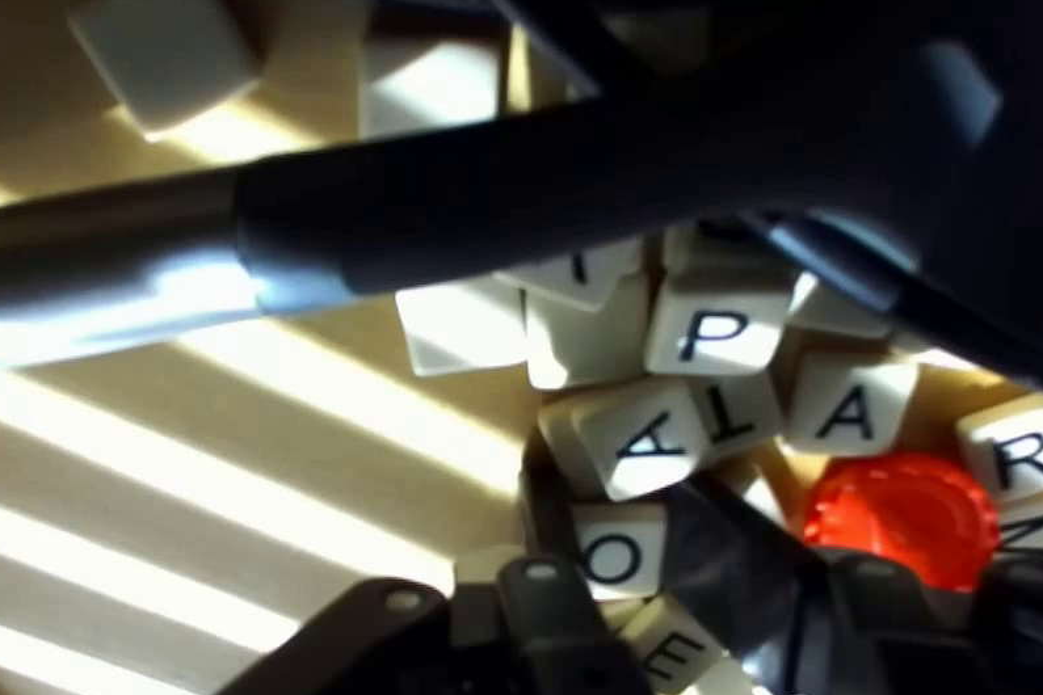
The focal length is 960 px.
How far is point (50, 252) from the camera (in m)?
0.109
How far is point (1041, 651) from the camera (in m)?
0.110
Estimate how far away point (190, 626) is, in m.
0.188
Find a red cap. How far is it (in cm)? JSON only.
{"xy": [899, 508], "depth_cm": 16.5}
